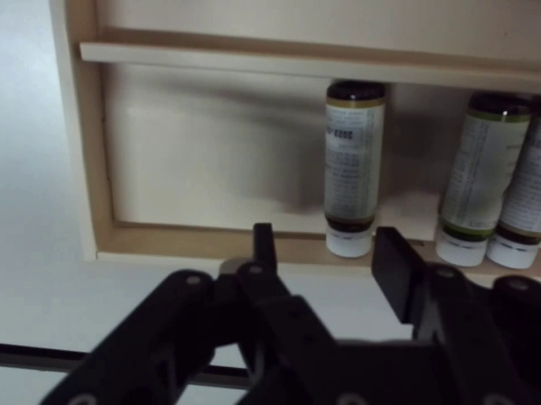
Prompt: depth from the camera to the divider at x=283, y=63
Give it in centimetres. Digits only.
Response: 16.0

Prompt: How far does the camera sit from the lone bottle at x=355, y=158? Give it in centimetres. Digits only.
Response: 17.7

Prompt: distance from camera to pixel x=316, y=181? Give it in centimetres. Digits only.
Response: 20.4

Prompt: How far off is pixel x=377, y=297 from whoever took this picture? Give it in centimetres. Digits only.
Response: 24.2

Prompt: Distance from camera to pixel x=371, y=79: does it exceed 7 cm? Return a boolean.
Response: True

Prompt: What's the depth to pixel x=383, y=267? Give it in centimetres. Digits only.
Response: 16.1

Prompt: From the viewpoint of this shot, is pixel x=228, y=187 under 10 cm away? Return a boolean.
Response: False

